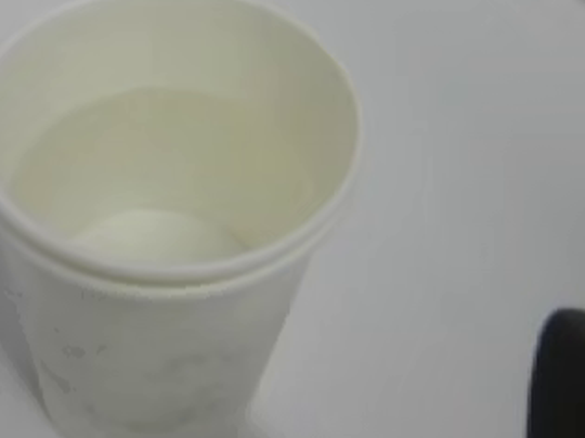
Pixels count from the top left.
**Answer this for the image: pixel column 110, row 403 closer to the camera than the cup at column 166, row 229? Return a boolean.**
true

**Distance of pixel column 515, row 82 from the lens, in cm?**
The depth is 31.6 centimetres.

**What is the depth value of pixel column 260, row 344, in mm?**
Approximately 182 millimetres.

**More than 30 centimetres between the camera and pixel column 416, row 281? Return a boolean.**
false

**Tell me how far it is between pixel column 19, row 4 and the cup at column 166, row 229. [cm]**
I'd say 11.7 centimetres.

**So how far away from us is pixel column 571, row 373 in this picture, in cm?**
I'd say 10.3 centimetres.

